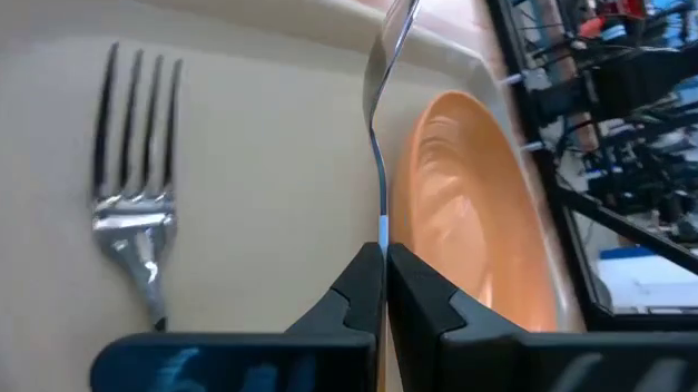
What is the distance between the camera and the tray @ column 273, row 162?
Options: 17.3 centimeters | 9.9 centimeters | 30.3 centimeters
17.3 centimeters
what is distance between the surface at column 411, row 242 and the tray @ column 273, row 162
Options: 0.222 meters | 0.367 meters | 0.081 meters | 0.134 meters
0.081 meters
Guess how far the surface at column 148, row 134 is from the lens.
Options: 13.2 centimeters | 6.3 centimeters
13.2 centimeters
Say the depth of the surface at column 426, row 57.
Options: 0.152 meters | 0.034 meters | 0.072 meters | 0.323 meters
0.323 meters
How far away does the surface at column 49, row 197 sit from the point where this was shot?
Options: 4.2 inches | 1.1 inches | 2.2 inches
4.2 inches
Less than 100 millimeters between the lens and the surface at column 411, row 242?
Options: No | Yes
No
